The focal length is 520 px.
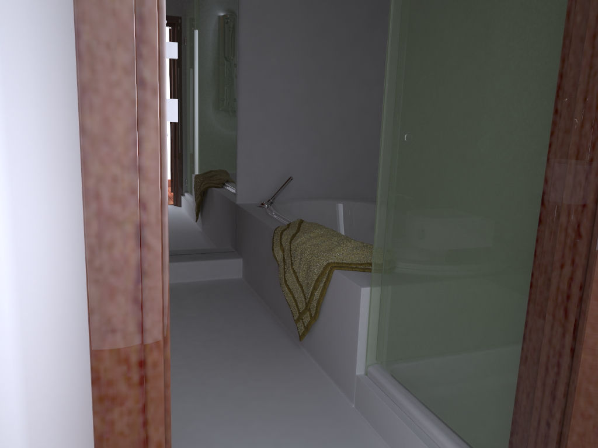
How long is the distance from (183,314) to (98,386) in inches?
84.5

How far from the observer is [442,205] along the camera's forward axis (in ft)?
4.73

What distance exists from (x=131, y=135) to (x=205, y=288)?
262 centimetres

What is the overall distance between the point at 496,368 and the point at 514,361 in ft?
0.23

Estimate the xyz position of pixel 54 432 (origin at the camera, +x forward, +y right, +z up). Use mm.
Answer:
(634, -300, -255)

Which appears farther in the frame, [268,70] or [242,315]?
[268,70]

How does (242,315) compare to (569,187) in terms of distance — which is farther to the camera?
(242,315)

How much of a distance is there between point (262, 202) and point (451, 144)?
2.02 m

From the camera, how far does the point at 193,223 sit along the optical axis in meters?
3.30

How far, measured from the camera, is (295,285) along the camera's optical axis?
227cm

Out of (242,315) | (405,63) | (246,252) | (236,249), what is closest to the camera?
(405,63)

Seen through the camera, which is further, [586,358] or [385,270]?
[385,270]

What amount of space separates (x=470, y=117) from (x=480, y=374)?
2.16 feet

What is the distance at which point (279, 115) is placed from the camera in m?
3.39

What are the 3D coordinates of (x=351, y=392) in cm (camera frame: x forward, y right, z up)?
(189, 19, -62)

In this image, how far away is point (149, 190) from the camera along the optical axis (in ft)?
1.86

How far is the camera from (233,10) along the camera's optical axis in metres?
3.13

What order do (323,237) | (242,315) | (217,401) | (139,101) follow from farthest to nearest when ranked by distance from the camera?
(242,315)
(323,237)
(217,401)
(139,101)

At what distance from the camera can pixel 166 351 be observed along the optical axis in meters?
0.64

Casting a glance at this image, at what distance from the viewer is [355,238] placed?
3.44 meters

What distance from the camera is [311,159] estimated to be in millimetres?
3531

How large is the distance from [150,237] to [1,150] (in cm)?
18

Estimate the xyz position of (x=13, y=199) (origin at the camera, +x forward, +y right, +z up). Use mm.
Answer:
(566, -312, 27)
